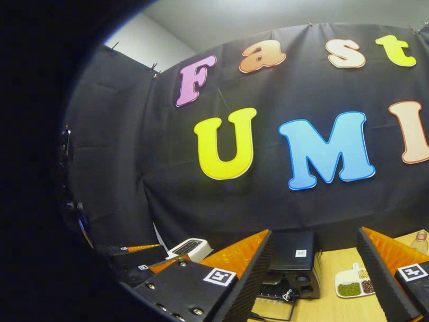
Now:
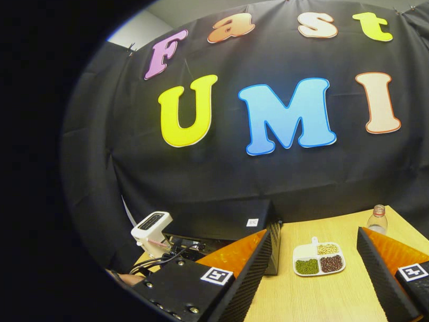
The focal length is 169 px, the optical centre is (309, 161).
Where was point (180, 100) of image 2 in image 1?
[217, 132]
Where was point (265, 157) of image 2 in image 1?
[308, 191]
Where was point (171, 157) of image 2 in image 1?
[208, 186]
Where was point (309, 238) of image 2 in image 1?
[351, 265]
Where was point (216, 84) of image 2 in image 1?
[255, 118]
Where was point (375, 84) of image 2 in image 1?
[407, 113]
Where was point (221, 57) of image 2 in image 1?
[256, 89]
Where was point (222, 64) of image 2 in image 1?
[259, 97]
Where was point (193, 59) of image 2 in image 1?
[227, 89]
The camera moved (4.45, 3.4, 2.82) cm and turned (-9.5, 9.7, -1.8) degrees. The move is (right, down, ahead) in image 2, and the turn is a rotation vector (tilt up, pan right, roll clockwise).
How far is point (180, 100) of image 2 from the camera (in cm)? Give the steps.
Same point in image 1: (217, 132)
Lens distortion: too large to triangulate
Estimated depth ≈ 47.6 cm
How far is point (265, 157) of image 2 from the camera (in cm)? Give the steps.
Same point in image 1: (308, 191)
Lens distortion: too large to triangulate
Estimated depth ≈ 57.8 cm
